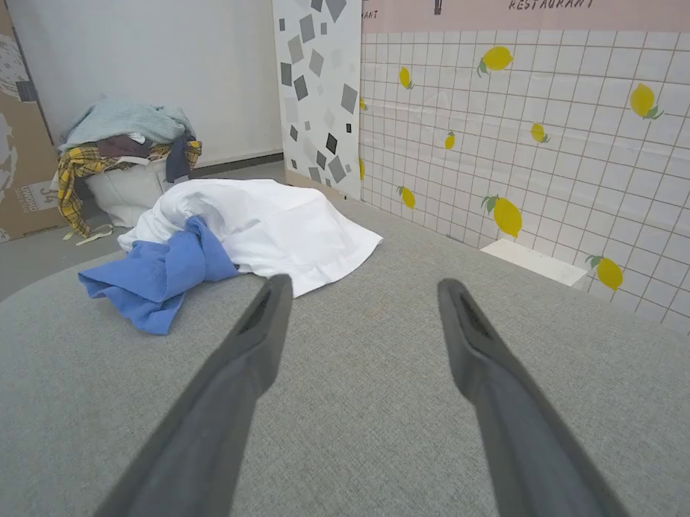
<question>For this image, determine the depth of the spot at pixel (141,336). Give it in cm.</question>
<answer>The spot at pixel (141,336) sits about 32.1 centimeters away.</answer>
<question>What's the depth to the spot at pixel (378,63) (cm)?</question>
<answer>Close to 106.8 centimeters.</answer>
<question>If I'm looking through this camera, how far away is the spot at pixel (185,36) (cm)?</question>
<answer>Approximately 156.5 centimeters.</answer>
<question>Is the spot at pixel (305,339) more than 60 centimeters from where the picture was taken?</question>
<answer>No</answer>
